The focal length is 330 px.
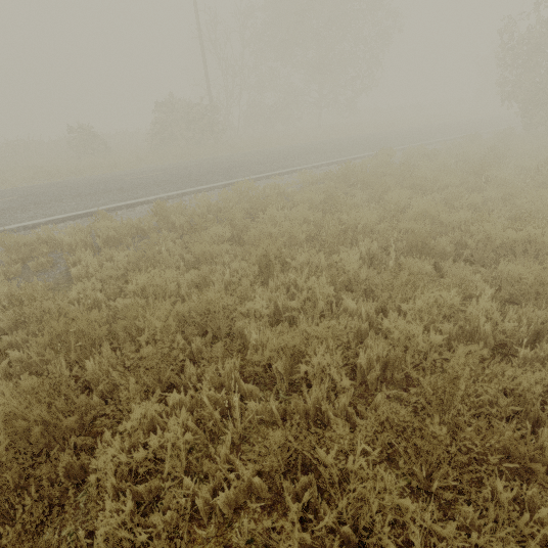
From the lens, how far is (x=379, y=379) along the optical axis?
3211mm

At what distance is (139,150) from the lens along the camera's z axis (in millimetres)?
24277

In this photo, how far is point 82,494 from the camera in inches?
94.3

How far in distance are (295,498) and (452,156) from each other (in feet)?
43.7

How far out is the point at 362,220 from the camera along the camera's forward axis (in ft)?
20.1

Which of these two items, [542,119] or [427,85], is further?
[427,85]

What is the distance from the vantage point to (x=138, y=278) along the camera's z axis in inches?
176

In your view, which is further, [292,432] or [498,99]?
[498,99]

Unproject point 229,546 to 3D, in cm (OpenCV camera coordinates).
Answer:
(-29, 177, 204)

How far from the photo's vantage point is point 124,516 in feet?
6.43

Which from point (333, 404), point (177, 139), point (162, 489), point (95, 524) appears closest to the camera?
point (95, 524)

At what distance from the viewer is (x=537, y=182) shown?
820 cm

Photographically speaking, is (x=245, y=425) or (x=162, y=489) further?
(x=245, y=425)

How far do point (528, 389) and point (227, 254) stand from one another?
185 inches

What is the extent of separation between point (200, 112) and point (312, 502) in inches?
927

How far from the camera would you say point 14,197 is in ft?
35.3

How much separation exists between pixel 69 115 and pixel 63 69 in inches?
373

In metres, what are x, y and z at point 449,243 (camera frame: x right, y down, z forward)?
(2.79, -0.47, 5.27)

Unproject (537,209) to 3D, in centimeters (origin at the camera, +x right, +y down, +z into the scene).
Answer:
(498, -122, 633)

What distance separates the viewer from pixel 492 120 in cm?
2607

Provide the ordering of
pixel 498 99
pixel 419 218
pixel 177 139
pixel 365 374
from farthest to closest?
pixel 498 99 → pixel 177 139 → pixel 419 218 → pixel 365 374
